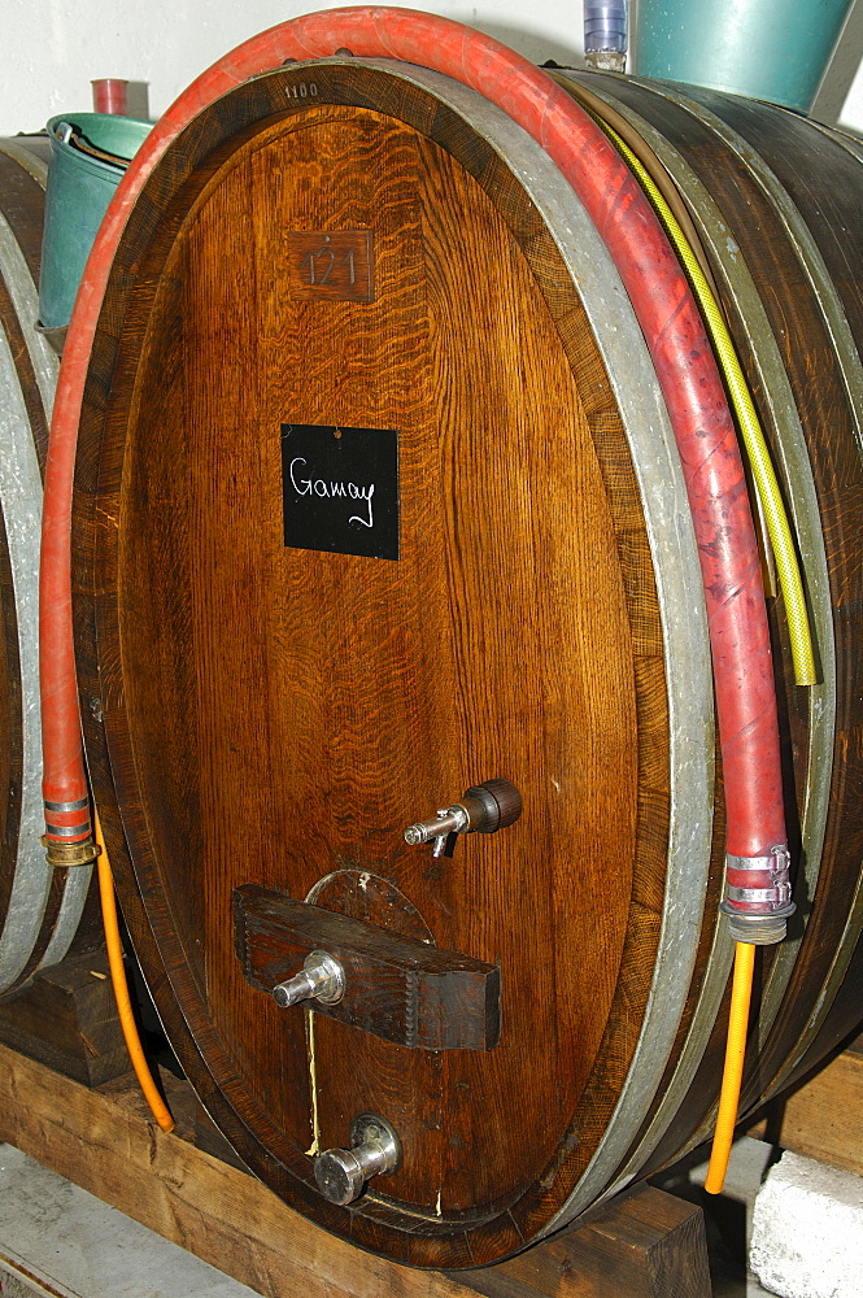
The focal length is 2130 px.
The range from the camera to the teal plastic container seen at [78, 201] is 2.9 m.
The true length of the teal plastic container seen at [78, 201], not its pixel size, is 0.3 m.
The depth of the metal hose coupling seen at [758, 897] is 2.2 m.
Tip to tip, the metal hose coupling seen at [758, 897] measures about 0.1 m.
